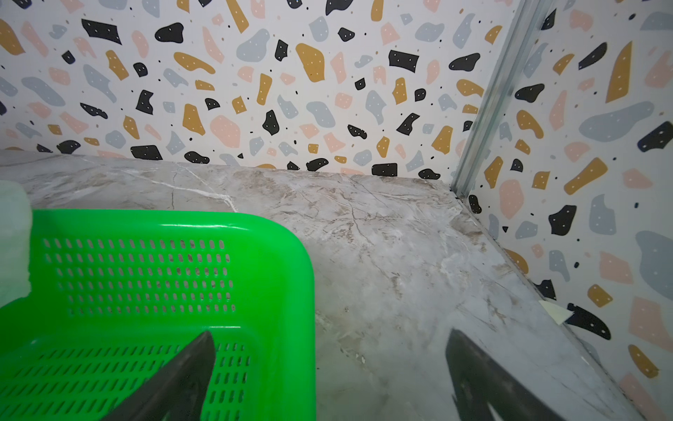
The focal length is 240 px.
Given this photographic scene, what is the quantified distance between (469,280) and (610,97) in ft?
0.847

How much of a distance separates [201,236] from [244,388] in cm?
11.0

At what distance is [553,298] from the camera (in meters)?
0.318

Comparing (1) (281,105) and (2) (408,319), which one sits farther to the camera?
(1) (281,105)

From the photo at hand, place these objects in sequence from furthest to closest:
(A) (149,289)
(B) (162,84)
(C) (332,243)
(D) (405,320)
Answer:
(B) (162,84)
(C) (332,243)
(D) (405,320)
(A) (149,289)

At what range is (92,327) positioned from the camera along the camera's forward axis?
0.191 m

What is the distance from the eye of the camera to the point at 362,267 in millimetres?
287

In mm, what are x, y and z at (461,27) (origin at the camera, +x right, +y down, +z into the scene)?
(212, -275, 383)

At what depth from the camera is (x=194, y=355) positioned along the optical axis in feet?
0.264

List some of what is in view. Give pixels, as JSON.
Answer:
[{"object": "green mesh basket", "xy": [277, 233]}]

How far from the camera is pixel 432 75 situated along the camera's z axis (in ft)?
1.368

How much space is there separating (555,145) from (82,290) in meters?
0.547

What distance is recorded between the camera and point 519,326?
9.46 inches

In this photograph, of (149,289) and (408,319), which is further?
(408,319)

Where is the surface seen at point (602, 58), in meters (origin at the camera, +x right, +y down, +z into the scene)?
(0.327, -0.169, 0.284)

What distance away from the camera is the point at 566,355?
21.9cm

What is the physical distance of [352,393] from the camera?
182 mm

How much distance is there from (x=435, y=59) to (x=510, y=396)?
1.527 ft
